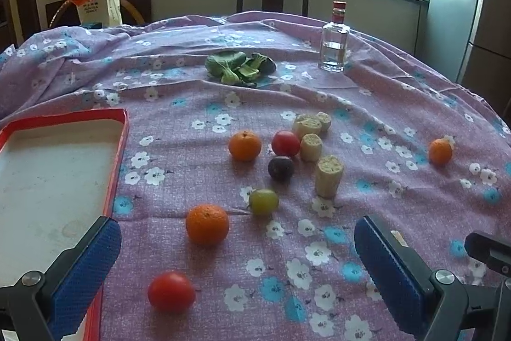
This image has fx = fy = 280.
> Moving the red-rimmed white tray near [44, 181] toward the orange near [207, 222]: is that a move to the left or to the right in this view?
right
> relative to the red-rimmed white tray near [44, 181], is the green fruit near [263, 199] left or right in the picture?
right
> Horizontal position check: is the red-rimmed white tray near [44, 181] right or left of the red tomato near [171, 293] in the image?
left
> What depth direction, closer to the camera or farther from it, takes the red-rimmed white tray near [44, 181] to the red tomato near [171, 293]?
closer
